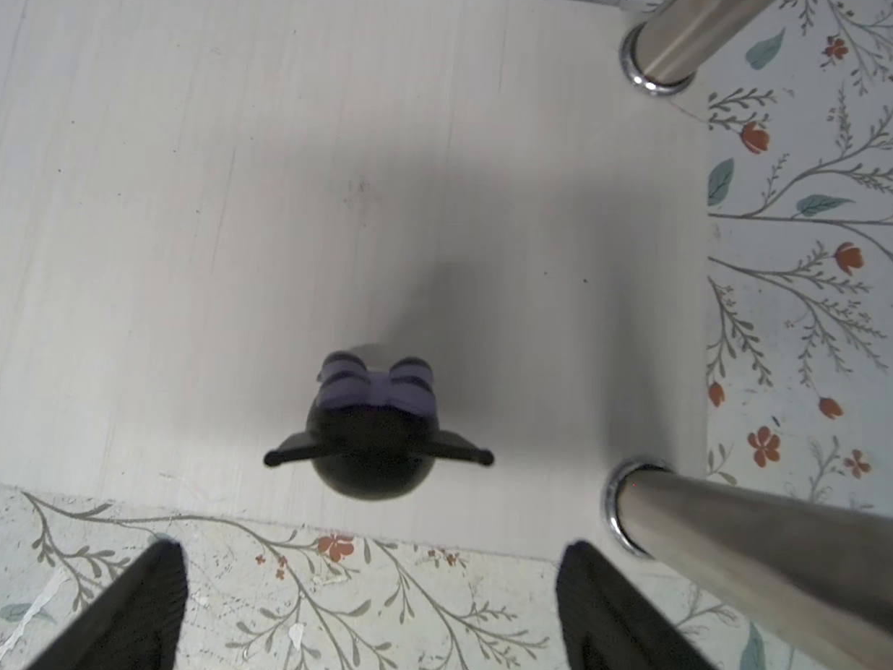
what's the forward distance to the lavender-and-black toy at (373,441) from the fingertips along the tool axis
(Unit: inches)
Around 1.1in forward.
